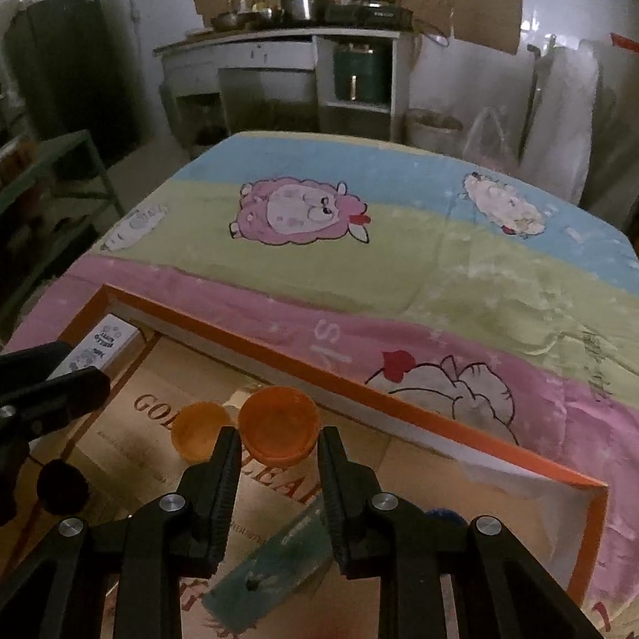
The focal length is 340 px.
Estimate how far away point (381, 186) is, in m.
0.280
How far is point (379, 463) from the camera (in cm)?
14.6
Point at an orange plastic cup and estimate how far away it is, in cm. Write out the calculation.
Position in the image: (277, 420)
Endpoints: (238, 427), (319, 427)
Apparent span = 319 - 238 = 81 px
Physical span: about 3.0 cm
Distance from the camera = focal length * physical span / apparent span = 340 * 3.0 / 81 = 12.6 cm
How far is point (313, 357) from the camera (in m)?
0.186
